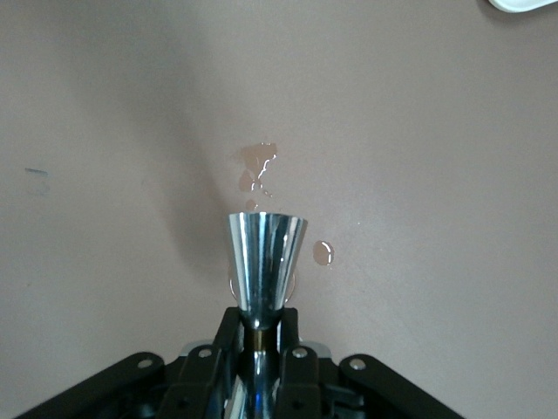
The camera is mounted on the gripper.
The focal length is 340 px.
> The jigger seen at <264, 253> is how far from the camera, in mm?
About 135 mm from the camera.
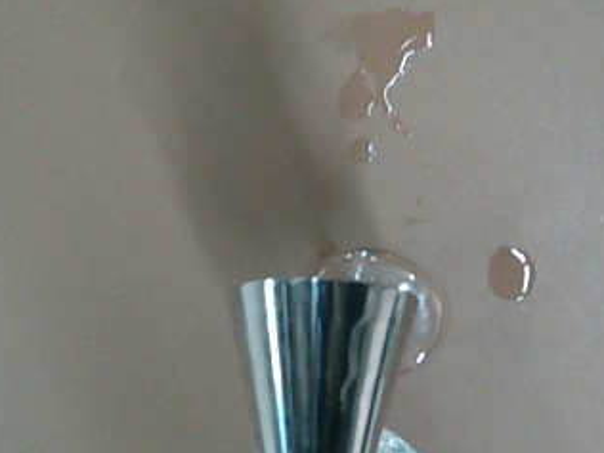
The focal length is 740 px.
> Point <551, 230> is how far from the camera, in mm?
About 319 mm from the camera.
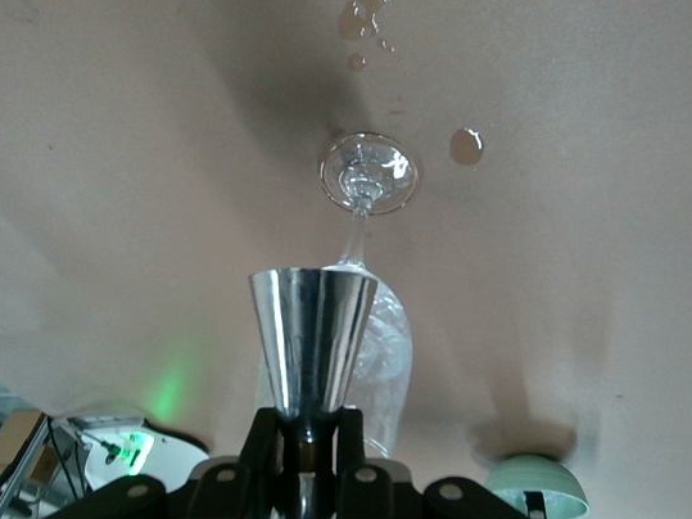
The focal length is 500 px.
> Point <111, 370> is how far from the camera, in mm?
About 644 mm from the camera.
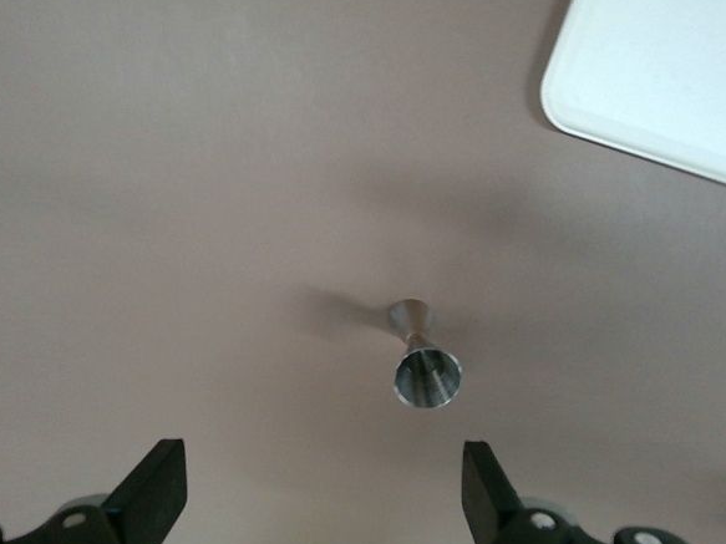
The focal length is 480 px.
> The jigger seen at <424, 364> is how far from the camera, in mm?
About 372 mm from the camera.
